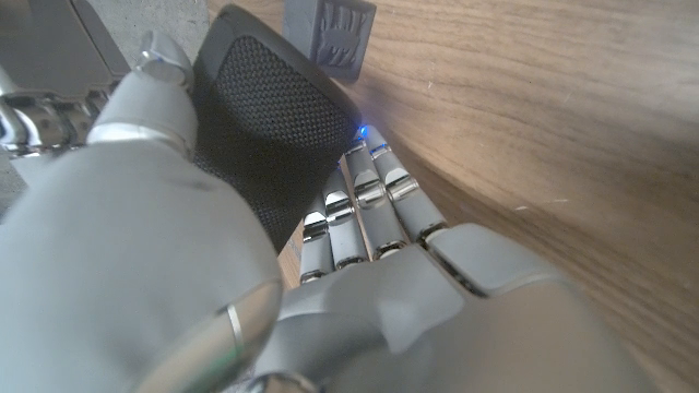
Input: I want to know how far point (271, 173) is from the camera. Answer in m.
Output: 0.111
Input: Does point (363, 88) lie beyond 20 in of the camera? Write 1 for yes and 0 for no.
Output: 0
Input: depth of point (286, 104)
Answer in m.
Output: 0.098
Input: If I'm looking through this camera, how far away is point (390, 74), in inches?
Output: 7.8
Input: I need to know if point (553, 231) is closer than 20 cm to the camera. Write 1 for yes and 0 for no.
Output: 1
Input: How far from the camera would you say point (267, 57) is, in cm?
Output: 9.0
